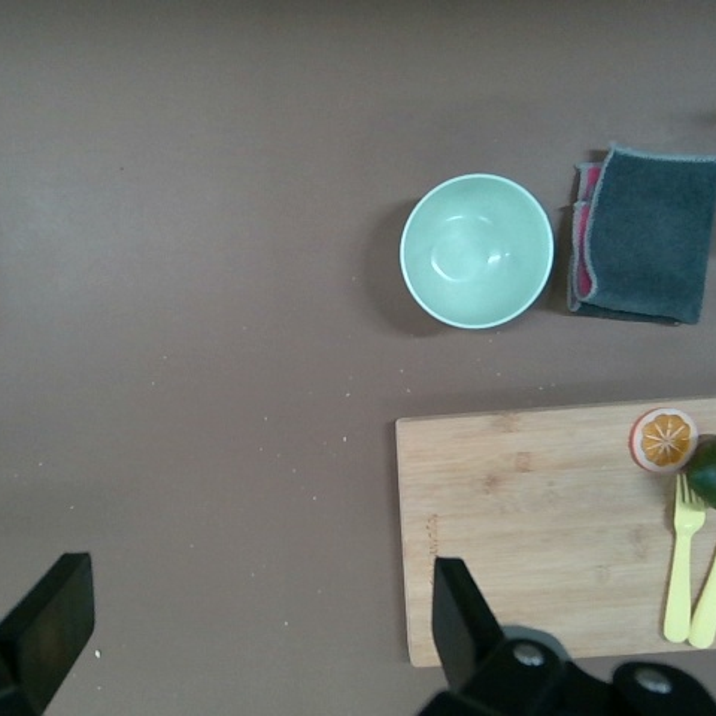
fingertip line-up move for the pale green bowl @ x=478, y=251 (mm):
right: 160, up: 114
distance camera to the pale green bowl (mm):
493
